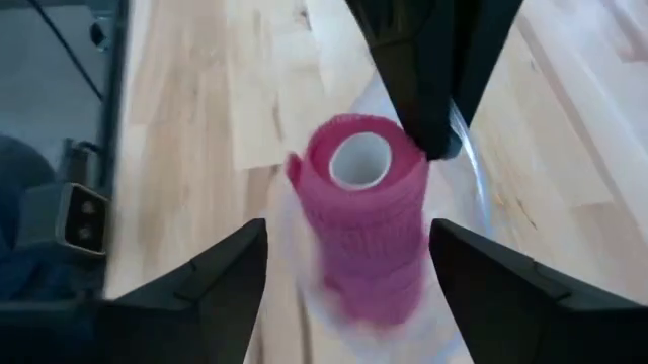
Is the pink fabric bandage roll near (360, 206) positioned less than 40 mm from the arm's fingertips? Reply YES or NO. YES
